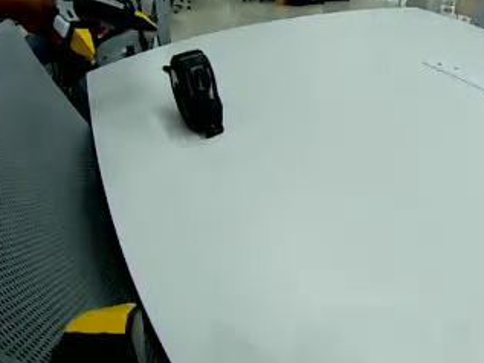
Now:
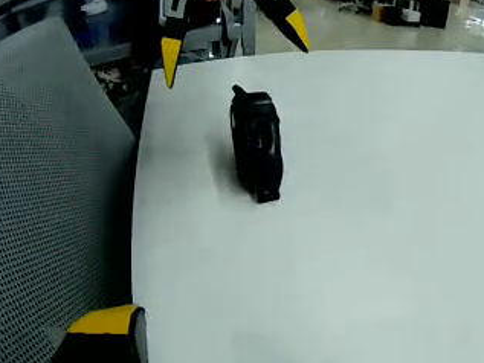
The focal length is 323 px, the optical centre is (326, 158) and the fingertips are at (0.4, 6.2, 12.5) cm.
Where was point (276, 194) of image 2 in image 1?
[220, 128]
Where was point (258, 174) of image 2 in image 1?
[203, 111]
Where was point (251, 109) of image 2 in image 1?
[187, 60]
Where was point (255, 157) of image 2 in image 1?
[198, 99]
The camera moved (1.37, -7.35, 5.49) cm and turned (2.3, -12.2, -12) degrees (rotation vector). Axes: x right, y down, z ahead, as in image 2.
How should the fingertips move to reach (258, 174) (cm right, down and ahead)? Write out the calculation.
Same point in image 1: (203, 111)
Lens distortion: too large to triangulate
Depth by eye ≈ 31.4 cm
Right of the camera = (x - centre x) * depth / focal length = (258 - 326) * 31.4 / 323 = -6.6 cm
Down from the camera = (y - centre y) * depth / focal length = (174 - 158) * 31.4 / 323 = 1.6 cm
Offset = (right, down, depth) - fingertips = (-6.6, 1.6, 31.4) - (0.4, 6.2, 12.5) = (-7.0, -4.6, 18.9) cm
Is that point where the fingertips would close? no
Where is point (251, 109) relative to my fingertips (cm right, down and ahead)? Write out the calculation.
Same point in image 1: (187, 60)
Lens distortion: too large to triangulate
Depth by eye ≈ 30.7 cm
Right of the camera ≈ -7.4 cm
Down from the camera ≈ -4.9 cm
Offset = (right, down, depth) - fingertips = (-7.4, -4.9, 30.7) - (0.4, 6.2, 12.5) = (-7.8, -11.1, 18.2) cm
Is that point where the fingertips would close? no
